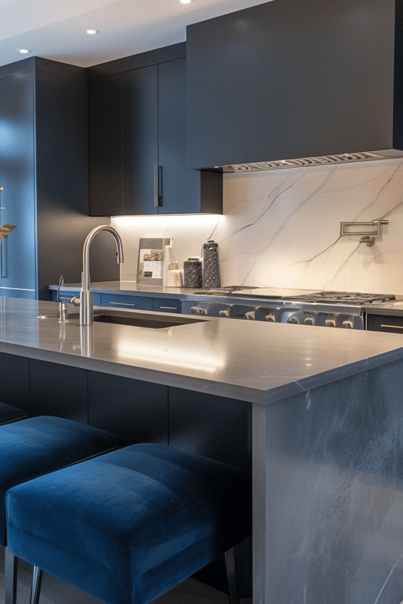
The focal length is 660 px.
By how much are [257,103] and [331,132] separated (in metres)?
0.53

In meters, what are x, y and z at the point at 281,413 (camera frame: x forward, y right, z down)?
(1.52, 0.18, 0.25)

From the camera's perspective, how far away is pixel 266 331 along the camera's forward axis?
2.34 m

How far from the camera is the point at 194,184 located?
454 centimetres

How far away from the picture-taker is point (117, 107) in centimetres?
504

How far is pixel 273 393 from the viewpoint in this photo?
4.69 feet

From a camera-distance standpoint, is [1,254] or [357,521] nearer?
[357,521]

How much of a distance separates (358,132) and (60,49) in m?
2.47

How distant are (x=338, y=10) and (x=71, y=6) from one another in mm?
1672

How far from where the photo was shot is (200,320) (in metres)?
2.68

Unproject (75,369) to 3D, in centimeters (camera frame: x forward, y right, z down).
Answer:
(246, -47, 25)

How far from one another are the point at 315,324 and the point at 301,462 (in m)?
1.94

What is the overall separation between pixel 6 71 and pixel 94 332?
3.73 metres

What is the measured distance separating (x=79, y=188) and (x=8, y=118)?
80 cm

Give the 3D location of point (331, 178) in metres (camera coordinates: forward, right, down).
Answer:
(4.10, 0.81, -0.77)

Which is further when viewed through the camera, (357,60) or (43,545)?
(357,60)

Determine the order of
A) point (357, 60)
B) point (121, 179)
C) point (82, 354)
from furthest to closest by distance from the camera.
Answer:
1. point (121, 179)
2. point (357, 60)
3. point (82, 354)

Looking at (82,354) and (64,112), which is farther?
(64,112)

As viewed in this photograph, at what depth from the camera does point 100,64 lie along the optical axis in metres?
5.14

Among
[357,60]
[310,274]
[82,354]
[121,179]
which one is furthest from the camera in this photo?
[121,179]

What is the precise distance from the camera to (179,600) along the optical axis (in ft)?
6.95

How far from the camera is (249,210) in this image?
456cm

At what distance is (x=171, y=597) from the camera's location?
2137 mm
